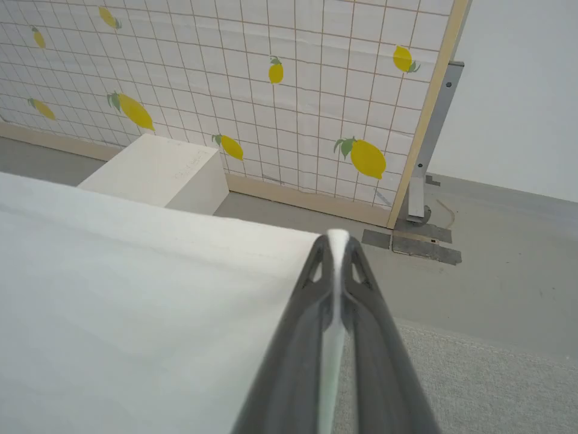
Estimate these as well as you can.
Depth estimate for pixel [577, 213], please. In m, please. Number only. 0.72
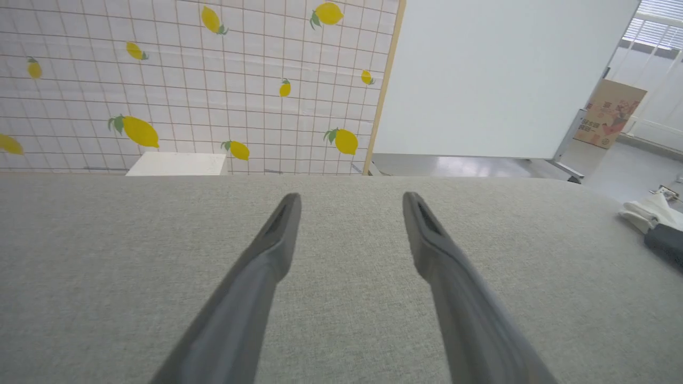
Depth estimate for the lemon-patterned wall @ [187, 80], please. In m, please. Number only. 0.68
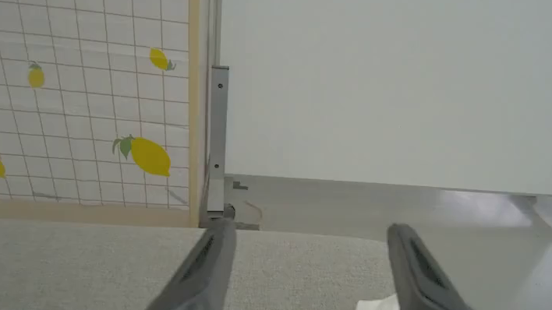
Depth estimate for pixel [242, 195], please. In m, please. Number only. 1.15
